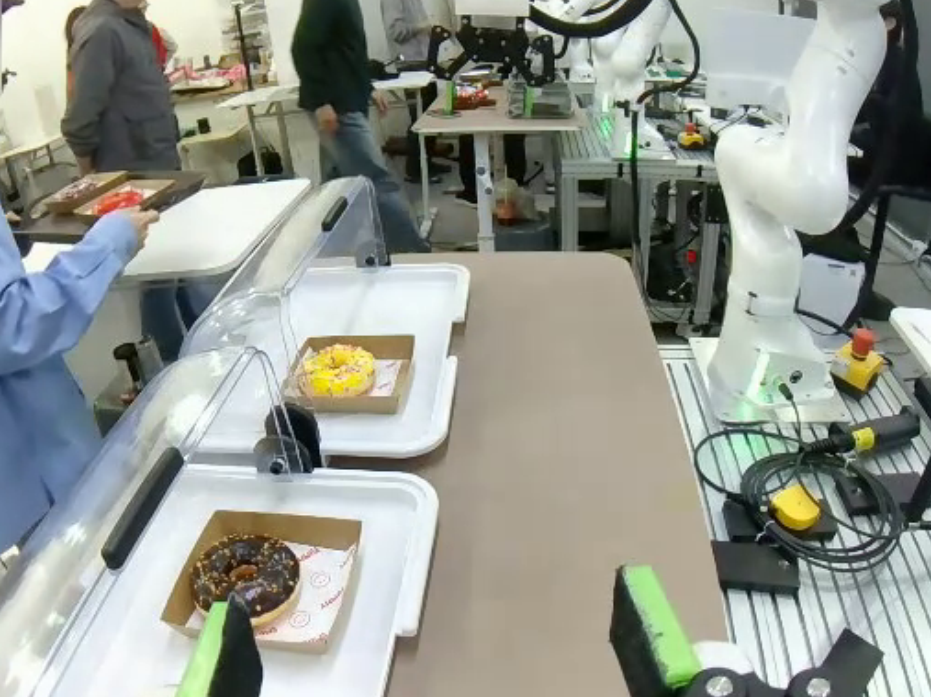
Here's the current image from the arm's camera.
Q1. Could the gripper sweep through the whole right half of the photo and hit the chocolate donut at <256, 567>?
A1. No

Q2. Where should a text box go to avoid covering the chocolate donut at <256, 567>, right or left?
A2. Right

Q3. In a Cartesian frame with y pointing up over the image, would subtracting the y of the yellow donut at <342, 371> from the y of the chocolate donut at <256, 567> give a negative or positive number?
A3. Negative

